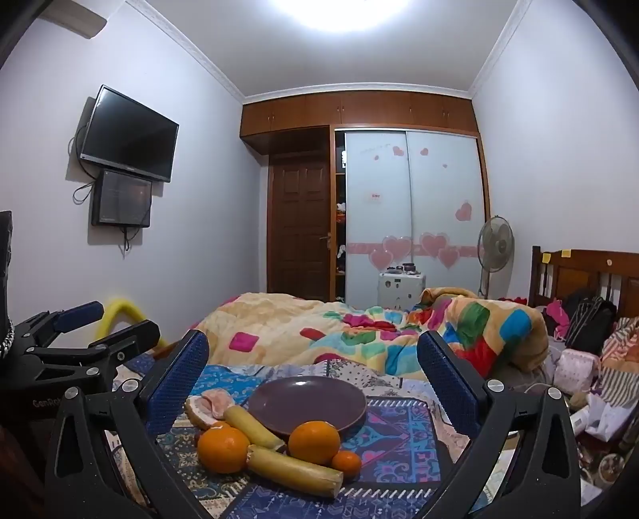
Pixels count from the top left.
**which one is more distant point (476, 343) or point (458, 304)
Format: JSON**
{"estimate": "point (458, 304)"}

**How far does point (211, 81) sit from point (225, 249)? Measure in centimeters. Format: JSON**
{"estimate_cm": 167}

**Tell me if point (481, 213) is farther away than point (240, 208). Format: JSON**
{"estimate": false}

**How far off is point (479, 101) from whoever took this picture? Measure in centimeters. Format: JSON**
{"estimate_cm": 163}

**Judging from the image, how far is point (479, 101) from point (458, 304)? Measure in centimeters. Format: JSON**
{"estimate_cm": 227}

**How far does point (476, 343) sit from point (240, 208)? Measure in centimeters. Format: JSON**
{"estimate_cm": 246}

